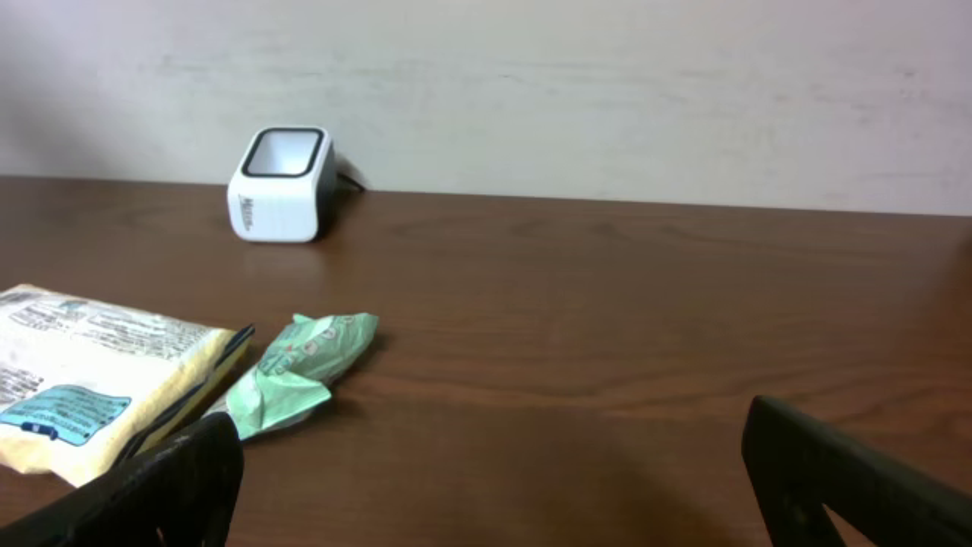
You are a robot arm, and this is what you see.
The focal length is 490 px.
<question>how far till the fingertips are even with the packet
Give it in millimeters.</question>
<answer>157 millimeters</answer>
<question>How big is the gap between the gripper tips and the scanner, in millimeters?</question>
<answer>432 millimeters</answer>
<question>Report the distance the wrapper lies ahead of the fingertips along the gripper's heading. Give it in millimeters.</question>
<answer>170 millimeters</answer>
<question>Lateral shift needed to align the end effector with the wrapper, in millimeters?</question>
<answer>Left: 108 millimeters</answer>
